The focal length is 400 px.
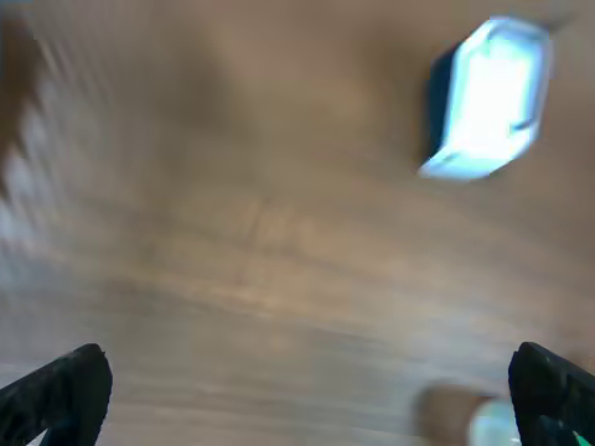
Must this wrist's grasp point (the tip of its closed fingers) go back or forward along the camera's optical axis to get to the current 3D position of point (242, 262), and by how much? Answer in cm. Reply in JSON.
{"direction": "forward", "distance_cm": 23.7}

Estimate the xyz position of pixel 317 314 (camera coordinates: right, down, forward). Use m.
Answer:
(0.018, 0.078, 0.344)

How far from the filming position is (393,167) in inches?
15.27

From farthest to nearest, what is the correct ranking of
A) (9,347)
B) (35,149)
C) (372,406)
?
(372,406), (35,149), (9,347)

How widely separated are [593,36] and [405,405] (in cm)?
48.1

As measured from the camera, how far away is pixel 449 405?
368 millimetres

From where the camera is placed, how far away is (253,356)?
0.324 metres

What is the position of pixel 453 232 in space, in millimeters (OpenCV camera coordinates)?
(156, 9, 398)

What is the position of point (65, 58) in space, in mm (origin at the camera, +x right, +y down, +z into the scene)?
(-179, -127, 316)

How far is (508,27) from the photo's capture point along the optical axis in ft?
1.111

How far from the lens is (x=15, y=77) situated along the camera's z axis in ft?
0.998

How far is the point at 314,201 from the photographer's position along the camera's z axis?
358 millimetres

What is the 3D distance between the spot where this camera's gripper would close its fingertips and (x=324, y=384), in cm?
26.3

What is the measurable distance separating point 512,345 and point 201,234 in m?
0.326

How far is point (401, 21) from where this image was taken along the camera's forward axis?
1.367ft

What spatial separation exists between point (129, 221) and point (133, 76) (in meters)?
0.118

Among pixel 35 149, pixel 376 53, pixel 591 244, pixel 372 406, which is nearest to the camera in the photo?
pixel 35 149

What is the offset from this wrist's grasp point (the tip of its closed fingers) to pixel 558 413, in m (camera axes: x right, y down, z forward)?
(0.047, 0.003, -0.020)

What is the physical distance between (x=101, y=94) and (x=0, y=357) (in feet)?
0.660

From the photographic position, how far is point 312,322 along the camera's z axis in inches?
13.46

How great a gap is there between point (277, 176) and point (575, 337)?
37.0cm

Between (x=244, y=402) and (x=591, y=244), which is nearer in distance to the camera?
(x=244, y=402)

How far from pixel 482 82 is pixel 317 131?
0.493 feet

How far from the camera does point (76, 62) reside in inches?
12.51

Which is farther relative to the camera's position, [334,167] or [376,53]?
[376,53]

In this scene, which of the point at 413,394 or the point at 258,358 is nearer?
the point at 258,358

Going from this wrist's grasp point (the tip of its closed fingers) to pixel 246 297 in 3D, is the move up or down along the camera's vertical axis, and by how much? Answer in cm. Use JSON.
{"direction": "down", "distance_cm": 2.7}
